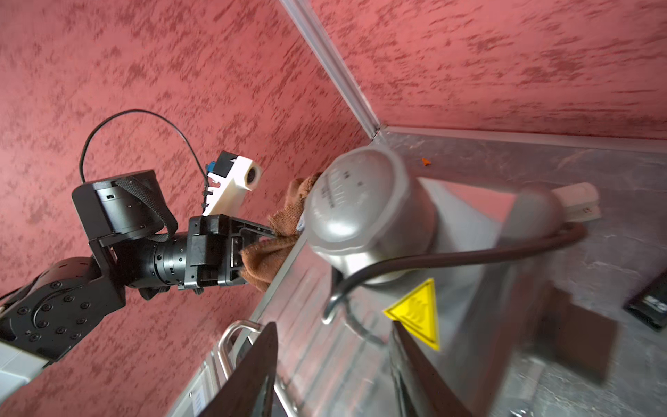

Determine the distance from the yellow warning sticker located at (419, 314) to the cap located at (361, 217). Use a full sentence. The real-world distance between the yellow warning sticker located at (419, 314) and the cap located at (361, 217) is approximately 57 mm.
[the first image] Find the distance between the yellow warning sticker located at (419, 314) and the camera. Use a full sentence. In camera coordinates, the yellow warning sticker located at (419, 314) has a depth of 123 mm.
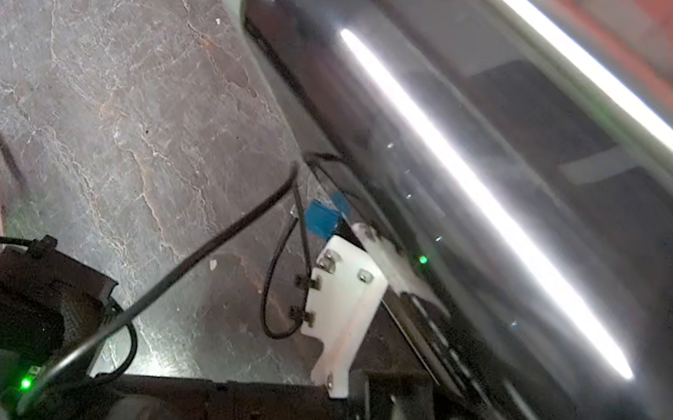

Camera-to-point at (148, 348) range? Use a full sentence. The camera sees the point at (148, 348) at a depth of 356 mm.
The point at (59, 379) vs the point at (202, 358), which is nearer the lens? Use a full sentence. In this photo, of the point at (59, 379) and the point at (202, 358), the one closer to the camera is the point at (59, 379).
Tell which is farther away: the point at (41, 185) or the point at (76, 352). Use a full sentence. Of the point at (41, 185) and the point at (76, 352), the one with the larger depth is the point at (41, 185).
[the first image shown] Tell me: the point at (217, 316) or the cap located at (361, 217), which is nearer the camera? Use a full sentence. Between the point at (217, 316) and the cap located at (361, 217), the lens is nearest to the cap located at (361, 217).
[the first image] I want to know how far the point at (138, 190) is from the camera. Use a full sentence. The depth at the point at (138, 190) is 243 mm.
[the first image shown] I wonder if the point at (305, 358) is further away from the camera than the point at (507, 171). no
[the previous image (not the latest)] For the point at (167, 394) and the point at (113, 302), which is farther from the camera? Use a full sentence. Between the point at (167, 394) and the point at (113, 302), the object deeper in the scene is the point at (167, 394).
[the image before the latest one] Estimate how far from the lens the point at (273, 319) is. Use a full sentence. Measured from the camera, the point at (273, 319) is 184 mm away.
